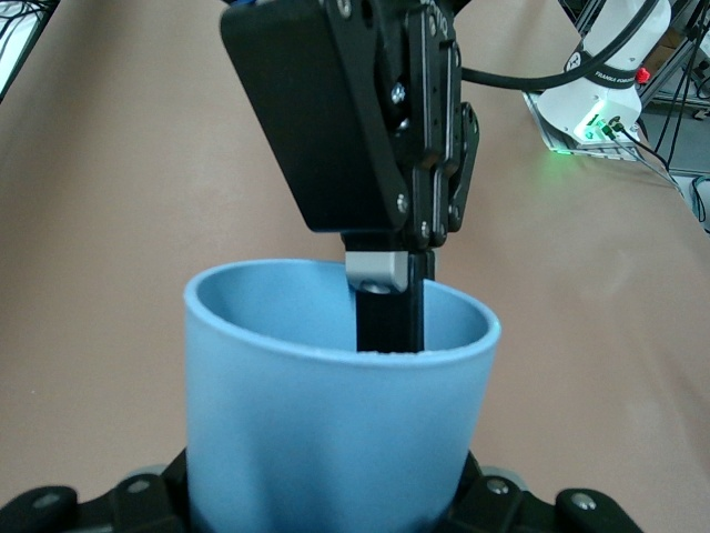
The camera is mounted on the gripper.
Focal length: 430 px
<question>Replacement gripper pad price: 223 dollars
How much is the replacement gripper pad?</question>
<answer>223 dollars</answer>
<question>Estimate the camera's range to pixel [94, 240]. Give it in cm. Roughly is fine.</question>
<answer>55</answer>
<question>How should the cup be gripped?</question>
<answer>Gently, around its sides</answer>
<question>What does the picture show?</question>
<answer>A black robot gripper reaches into a light blue cup held by another gripper above a tan surface, with a white robot base in the background.</answer>
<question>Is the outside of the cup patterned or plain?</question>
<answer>Plain, with no pattern</answer>
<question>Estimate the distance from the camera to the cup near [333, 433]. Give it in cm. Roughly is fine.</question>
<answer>8</answer>
